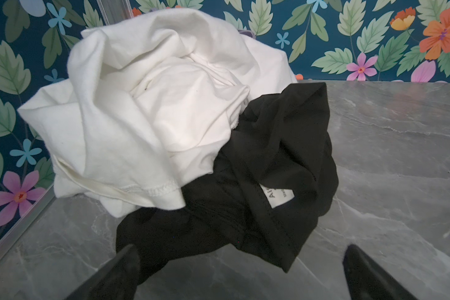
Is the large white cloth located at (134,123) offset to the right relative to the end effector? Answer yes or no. no
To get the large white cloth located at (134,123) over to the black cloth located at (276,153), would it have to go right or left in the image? right
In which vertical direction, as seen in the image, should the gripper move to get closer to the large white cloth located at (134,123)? up
